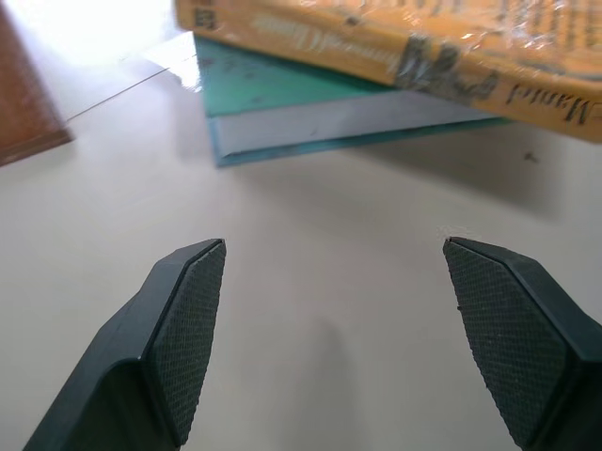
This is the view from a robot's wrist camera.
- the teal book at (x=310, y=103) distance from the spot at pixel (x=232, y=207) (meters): 0.061
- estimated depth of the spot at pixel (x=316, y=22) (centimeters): 15.6
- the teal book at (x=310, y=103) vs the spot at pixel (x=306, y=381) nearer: spot at pixel (x=306, y=381)
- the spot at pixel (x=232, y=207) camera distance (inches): 7.0
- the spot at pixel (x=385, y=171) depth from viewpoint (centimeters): 19.2
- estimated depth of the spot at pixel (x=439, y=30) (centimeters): 15.1
